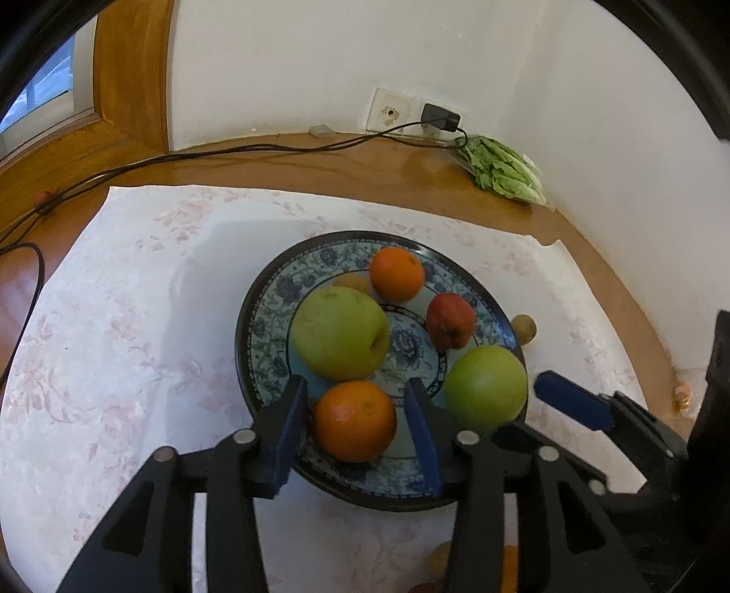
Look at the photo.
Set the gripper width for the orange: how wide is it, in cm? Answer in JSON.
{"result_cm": 3.3}
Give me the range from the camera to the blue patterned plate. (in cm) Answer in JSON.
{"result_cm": 15.2}
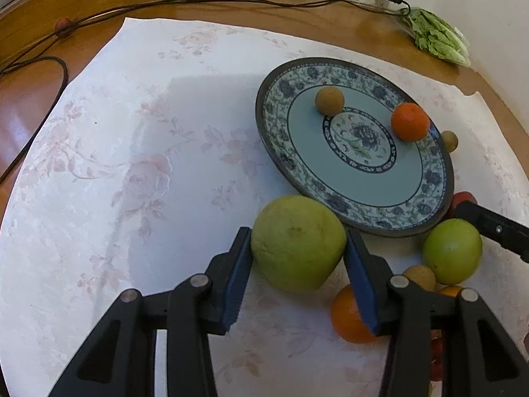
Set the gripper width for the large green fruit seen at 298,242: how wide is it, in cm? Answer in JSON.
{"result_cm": 4.1}
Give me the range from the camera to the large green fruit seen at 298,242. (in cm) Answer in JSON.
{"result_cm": 9.4}
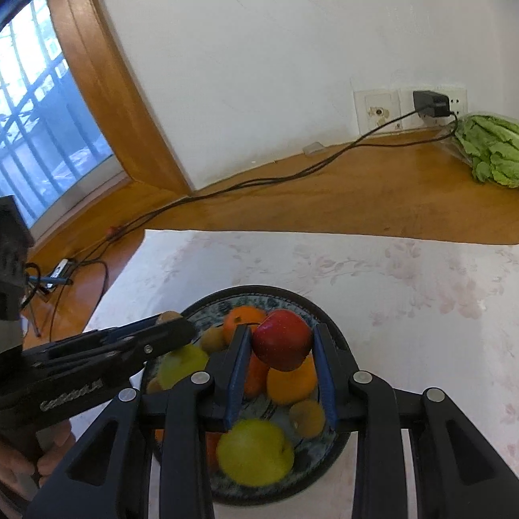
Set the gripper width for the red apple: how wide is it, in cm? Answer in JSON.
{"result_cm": 2.6}
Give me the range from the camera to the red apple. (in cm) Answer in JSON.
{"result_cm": 10.8}
